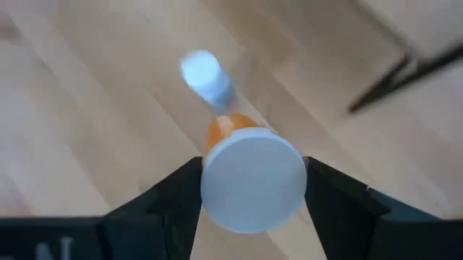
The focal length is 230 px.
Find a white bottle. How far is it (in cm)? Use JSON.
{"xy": [206, 76], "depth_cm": 23.2}
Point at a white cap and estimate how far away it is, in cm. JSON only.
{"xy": [211, 189], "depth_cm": 9.4}
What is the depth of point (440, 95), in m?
0.281
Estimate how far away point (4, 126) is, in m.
0.351
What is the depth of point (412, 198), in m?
0.272
